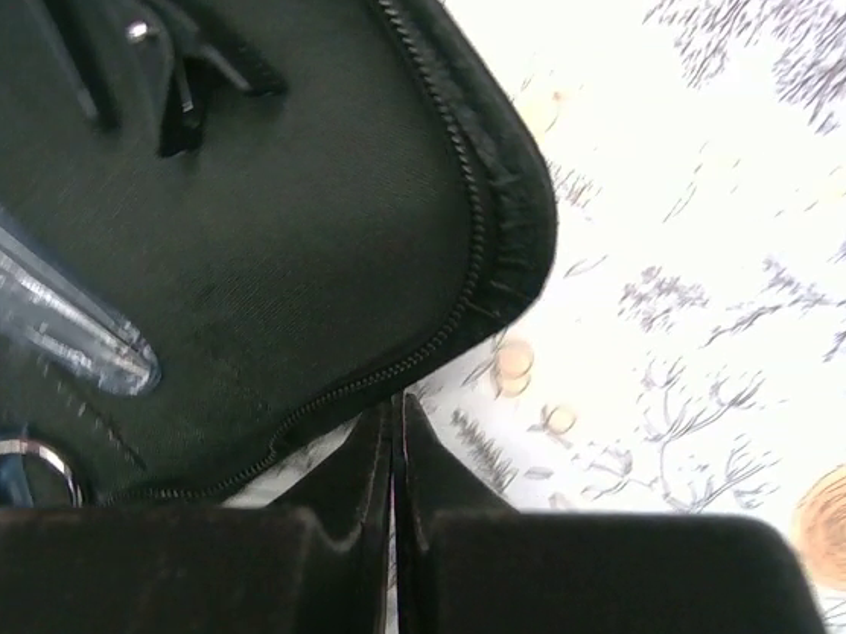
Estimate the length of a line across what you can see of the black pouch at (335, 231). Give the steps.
True span ≈ 12.3 cm
Edge pixels: (26, 231), (554, 231)
Span in the image = 554 - 26 = 528 px
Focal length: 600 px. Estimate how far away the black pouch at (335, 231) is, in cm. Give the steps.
Distance = focal length · true span / span in the image = 600 · 12.3 / 528 = 14.0 cm
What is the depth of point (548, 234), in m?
0.141
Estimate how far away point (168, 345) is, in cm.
14.4
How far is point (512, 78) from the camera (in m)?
0.137
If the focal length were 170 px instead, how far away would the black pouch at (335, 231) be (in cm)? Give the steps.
Distance = focal length · true span / span in the image = 170 · 12.3 / 528 = 4.0 cm
